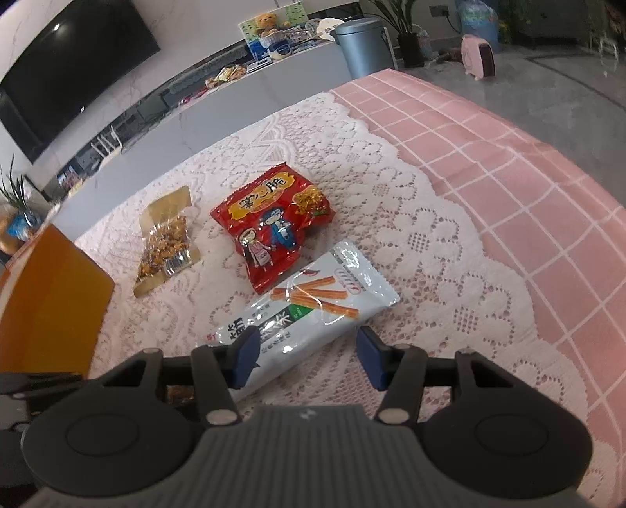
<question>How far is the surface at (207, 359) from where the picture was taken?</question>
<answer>That's 8.5 centimetres.</answer>
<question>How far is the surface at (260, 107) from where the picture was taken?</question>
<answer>That's 140.8 centimetres.</answer>
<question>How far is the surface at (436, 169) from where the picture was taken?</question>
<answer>That's 22.6 centimetres.</answer>
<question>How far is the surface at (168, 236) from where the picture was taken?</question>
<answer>That's 27.3 centimetres.</answer>
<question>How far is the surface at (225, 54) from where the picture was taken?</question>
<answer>That's 136.7 centimetres.</answer>
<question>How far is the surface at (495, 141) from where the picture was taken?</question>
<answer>That's 22.2 centimetres.</answer>
